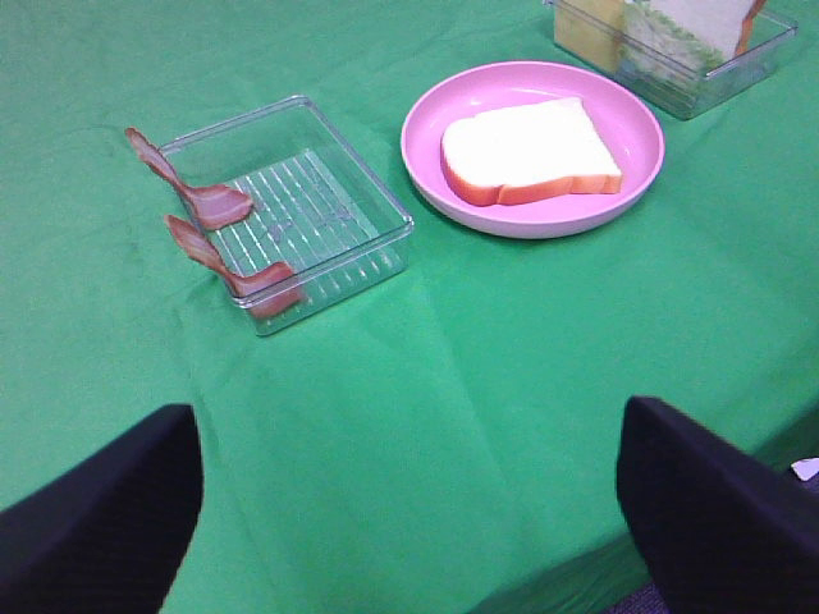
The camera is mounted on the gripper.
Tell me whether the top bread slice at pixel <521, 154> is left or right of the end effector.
Should be right.
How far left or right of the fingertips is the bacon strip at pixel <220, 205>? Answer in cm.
14.7cm to the left.
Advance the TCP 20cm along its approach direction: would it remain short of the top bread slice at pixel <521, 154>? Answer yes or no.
Yes.
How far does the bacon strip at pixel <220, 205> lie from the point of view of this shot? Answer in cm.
About 51.8cm from the camera.
